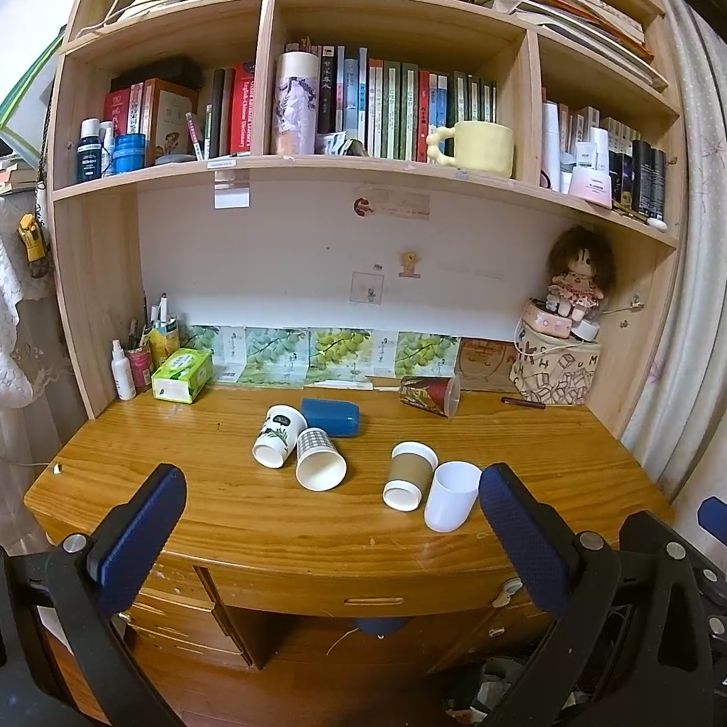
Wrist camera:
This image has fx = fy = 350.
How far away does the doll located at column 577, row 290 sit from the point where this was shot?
630 mm.
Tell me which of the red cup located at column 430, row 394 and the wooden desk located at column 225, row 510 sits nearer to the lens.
The wooden desk.
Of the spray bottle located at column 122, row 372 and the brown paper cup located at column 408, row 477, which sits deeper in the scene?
The spray bottle.
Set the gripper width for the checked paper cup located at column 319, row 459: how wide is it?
67 mm.
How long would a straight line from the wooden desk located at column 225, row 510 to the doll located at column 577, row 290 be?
811 mm.
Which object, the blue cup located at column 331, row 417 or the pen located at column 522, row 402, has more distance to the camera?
The pen.
